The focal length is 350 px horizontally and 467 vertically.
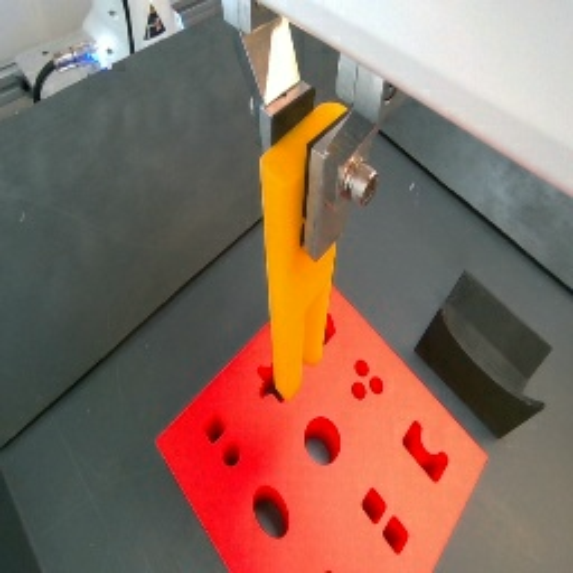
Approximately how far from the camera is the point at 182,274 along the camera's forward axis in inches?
17.92

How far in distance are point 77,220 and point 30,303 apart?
80mm

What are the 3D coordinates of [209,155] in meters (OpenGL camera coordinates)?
(-0.093, 0.132, -0.461)

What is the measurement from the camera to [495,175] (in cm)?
53.7

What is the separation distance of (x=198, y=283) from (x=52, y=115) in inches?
8.31

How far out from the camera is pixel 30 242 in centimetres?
35.7

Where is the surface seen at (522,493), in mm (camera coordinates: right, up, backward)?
(264, -167, -378)

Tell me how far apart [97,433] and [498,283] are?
0.541 metres

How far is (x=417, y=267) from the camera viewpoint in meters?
0.503

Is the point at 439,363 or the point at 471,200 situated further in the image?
the point at 471,200

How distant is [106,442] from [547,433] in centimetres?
50.3

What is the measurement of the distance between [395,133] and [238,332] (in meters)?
0.397

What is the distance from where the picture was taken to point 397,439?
1.134ft

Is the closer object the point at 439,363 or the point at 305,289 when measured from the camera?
the point at 305,289

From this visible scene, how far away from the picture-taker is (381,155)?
0.605m

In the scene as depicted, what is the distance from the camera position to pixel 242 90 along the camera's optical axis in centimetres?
47.8

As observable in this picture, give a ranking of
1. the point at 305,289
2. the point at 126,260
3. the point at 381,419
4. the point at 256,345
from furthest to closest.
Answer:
the point at 126,260 → the point at 256,345 → the point at 381,419 → the point at 305,289

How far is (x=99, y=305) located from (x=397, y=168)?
0.479 m

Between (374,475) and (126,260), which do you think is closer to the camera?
(374,475)

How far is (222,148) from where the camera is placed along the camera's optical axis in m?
0.470

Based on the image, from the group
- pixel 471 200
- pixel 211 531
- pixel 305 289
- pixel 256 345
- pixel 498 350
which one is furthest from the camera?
pixel 471 200

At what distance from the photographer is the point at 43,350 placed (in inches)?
14.69

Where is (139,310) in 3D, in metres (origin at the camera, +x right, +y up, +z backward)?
(-0.171, -0.019, -0.428)
